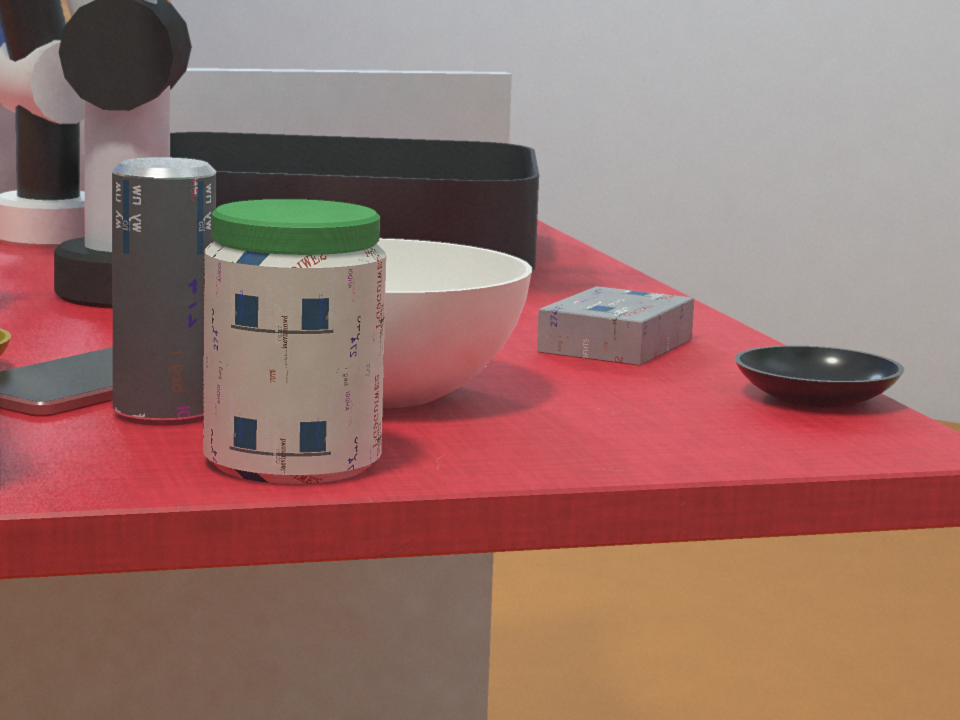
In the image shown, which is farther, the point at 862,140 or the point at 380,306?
the point at 862,140

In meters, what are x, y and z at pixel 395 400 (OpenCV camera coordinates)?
(-0.045, 0.022, 1.133)

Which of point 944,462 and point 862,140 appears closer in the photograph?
point 944,462

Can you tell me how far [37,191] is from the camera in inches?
63.50

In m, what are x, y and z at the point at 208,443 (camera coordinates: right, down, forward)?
(-0.130, 0.040, 1.008)

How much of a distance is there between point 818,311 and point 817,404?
283.4 centimetres

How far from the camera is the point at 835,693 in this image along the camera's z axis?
8.257 feet

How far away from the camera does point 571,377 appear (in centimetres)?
123.6

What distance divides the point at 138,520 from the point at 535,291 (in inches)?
23.72

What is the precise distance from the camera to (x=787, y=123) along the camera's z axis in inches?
155.06

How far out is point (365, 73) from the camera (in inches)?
74.97

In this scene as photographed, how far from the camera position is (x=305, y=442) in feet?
3.229

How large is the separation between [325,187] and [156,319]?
0.476m

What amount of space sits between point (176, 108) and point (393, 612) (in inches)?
20.74

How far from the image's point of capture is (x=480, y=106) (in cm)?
194.1

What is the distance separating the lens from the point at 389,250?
124.8 centimetres

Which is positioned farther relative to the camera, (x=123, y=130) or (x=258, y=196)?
(x=258, y=196)
